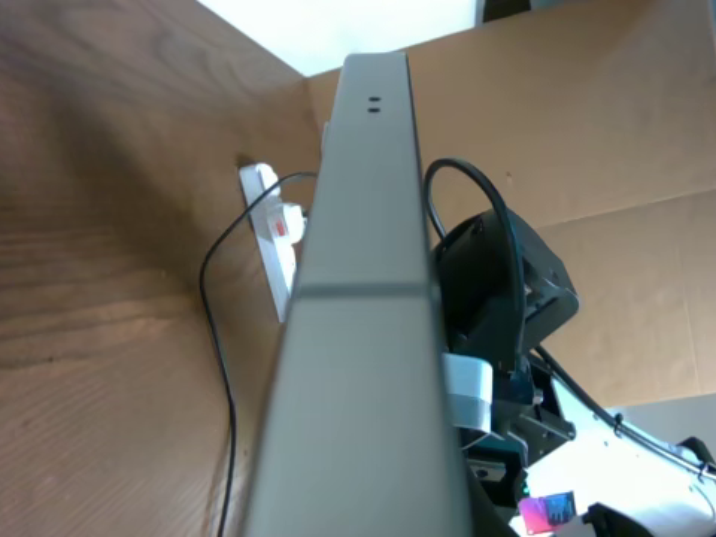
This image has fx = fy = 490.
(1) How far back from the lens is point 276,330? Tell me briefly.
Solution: Depth: 63.4 cm.
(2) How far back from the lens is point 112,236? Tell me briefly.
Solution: Depth: 38.8 cm.
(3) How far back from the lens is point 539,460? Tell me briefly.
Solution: Depth: 29.0 cm.
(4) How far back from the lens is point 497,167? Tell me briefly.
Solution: Depth: 94.4 cm.
